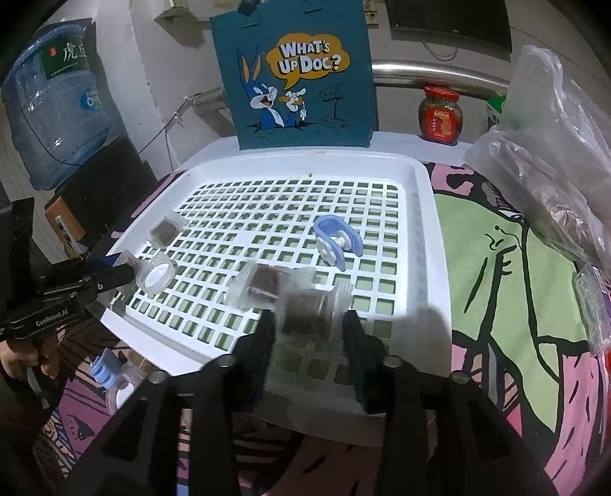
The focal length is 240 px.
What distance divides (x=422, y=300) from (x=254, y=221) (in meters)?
0.165

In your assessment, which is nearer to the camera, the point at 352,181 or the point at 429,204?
the point at 429,204

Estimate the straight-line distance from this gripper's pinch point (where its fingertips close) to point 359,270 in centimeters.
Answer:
5.6

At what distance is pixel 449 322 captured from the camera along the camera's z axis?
100 mm

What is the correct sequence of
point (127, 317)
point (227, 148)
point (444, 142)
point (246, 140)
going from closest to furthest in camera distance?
1. point (127, 317)
2. point (444, 142)
3. point (246, 140)
4. point (227, 148)

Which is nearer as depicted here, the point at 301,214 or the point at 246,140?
the point at 301,214

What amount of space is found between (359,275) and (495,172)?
231 mm

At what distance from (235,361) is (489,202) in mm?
285

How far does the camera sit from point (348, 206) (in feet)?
0.708

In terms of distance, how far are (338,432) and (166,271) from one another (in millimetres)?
187

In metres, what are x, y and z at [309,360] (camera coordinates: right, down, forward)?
(0.001, 0.059, 0.124)

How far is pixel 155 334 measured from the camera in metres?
0.146

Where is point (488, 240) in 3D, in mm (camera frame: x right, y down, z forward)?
(168, -14, 170)

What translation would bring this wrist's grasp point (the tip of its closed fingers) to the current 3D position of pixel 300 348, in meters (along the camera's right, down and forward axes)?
(-0.005, 0.018, 0.000)

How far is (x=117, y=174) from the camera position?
37.9cm

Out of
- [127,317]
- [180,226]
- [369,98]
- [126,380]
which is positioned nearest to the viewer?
[126,380]

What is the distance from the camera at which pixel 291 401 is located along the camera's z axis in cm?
8.8

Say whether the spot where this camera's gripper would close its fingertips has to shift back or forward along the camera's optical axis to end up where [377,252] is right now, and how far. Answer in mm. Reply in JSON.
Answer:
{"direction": "forward", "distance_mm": 42}

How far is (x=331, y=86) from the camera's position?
0.989 feet

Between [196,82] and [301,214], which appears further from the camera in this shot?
[196,82]

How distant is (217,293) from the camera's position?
0.168 metres

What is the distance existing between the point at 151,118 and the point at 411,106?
1.839 ft

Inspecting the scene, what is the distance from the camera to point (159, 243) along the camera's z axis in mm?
215

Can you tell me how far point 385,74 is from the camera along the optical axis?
1.057 ft

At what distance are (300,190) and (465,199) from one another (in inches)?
7.35

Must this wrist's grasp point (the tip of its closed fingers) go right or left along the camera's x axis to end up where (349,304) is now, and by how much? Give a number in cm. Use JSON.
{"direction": "right", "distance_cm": 2.5}

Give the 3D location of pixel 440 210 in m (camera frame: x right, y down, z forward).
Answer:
(0.136, -0.047, 0.208)
